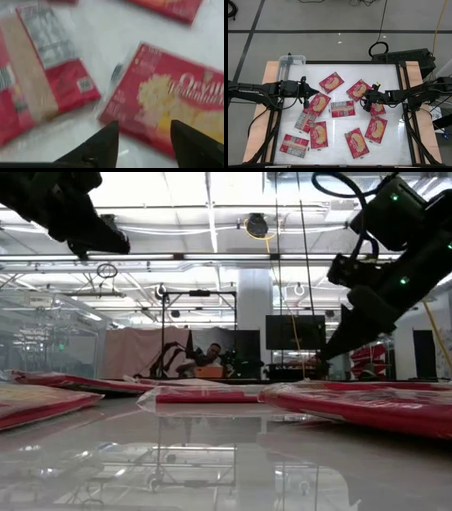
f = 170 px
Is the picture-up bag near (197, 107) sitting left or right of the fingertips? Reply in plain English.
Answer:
Hmm, right.
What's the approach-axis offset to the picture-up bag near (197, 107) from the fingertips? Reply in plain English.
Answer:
4.0 centimeters forward.
